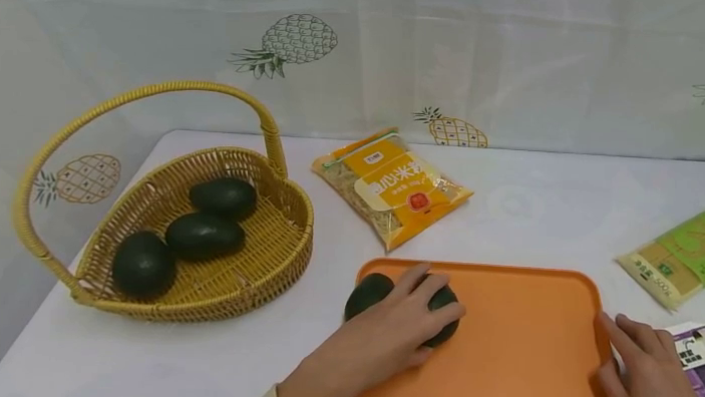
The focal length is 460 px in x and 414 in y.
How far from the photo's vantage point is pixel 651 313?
52.9cm

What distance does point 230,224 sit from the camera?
63.3 centimetres

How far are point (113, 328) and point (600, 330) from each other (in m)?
0.56

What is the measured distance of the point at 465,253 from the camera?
1.949 ft

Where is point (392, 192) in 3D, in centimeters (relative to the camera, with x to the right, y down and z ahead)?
(5.5, -1.0, 63.8)

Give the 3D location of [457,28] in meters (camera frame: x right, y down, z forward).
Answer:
(0.124, -0.226, 0.516)

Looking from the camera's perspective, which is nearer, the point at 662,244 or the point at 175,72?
the point at 662,244

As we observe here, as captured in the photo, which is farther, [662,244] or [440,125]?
[440,125]

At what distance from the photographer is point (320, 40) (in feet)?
1.90

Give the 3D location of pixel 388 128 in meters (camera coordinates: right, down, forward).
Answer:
(0.059, -0.128, 0.746)

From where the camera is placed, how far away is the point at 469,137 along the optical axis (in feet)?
2.38

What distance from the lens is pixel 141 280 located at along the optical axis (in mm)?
593

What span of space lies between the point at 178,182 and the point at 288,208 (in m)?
0.16

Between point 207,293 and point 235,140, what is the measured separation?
27.8cm

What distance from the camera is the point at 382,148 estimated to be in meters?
0.71

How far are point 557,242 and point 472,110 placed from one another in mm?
243

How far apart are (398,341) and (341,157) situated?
36.7 centimetres

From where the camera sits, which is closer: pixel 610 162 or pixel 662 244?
pixel 662 244

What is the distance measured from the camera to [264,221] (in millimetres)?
682

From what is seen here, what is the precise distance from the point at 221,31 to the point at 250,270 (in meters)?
0.34

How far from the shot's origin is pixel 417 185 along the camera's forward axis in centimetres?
64.6
